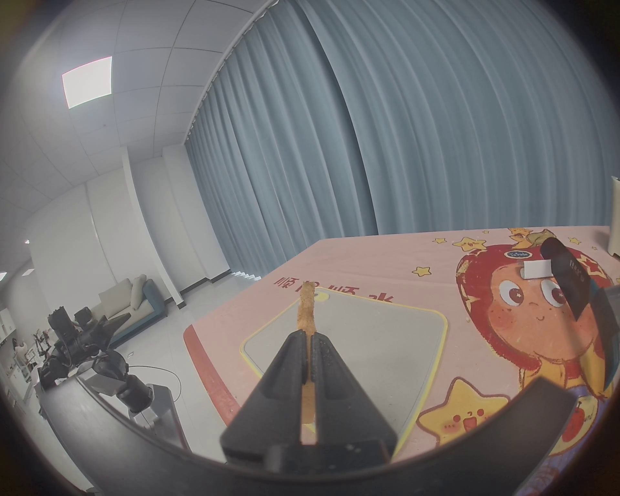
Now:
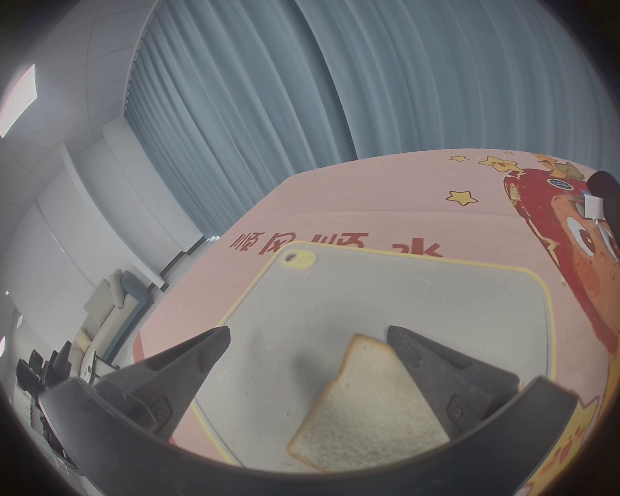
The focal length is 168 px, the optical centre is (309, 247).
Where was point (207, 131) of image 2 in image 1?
[256, 182]
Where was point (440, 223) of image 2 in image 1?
[400, 286]
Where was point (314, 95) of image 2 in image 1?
[347, 171]
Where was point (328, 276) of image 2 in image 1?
[333, 306]
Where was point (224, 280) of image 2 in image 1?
[271, 302]
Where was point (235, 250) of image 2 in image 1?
[278, 286]
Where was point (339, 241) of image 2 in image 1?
[343, 290]
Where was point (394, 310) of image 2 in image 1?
[359, 322]
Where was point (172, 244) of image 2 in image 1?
[199, 269]
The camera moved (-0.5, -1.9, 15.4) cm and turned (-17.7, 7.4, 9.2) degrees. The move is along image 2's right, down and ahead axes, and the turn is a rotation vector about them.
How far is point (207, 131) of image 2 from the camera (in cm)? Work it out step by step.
Same point in image 1: (256, 182)
Lens distortion: too large to triangulate
Depth by eye ≈ 111.8 cm
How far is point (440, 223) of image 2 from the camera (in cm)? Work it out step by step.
Same point in image 1: (400, 286)
Lens distortion: too large to triangulate
Depth by eye ≈ 14.0 cm
